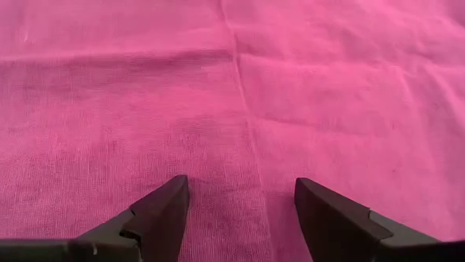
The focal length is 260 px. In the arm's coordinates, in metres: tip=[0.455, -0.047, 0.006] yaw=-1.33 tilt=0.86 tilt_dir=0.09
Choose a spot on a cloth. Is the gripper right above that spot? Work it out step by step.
Cloth: at (248, 95)
Where the gripper would land: (239, 191)
Error right in the picture ≈ 0.005 m
Error up in the picture ≈ 0.048 m
Picture right, in the arm's axes = (cos(yaw), sin(yaw)) = (cos(-1.33), sin(-1.33)) = (0.238, -0.971)
Picture up, in the arm's axes = (-sin(yaw), cos(yaw)) = (0.971, 0.238)
Move = error right * picture right + error up * picture up = 0.005 * (0.238, -0.971) + 0.048 * (0.971, 0.238) = (0.048, 0.007) m
Goal = tip + move = (0.455, -0.047) + (0.048, 0.007) = (0.503, -0.040) m
Length of the move = sqrt(0.048^2 + 0.007^2) = 0.049 m
Lined up (within 0.02 m)? 0.049 >= 0.02, so no
